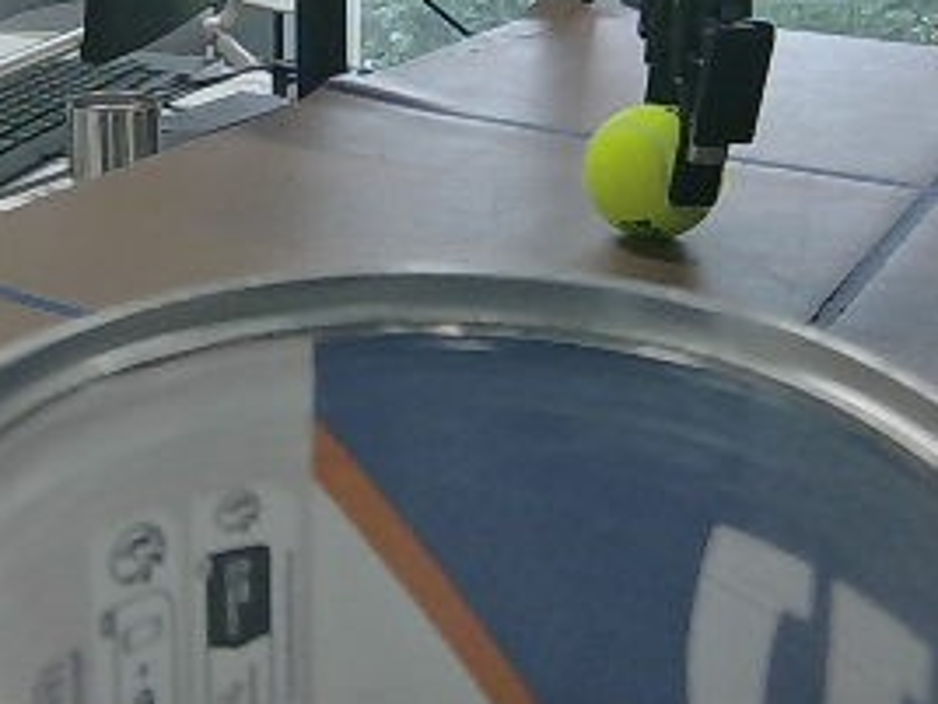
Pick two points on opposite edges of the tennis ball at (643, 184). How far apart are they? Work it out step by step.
Real size ≈ 6.4 cm
Opposite edges: (619, 114), (662, 240)
Size in the image = sqrt((662 - 619)^2 + (240 - 114)^2) = 133 px
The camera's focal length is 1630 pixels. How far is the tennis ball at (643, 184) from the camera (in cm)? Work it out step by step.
Distance = focal length * real size / size in the image = 1630 * 6.4 / 133 = 78.4 cm
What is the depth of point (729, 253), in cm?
78.8
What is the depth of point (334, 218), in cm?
83.8
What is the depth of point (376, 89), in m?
1.105
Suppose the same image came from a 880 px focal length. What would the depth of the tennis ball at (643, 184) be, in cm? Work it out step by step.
Distance = focal length * real size / size in the image = 880 * 6.4 / 133 = 42.3 cm
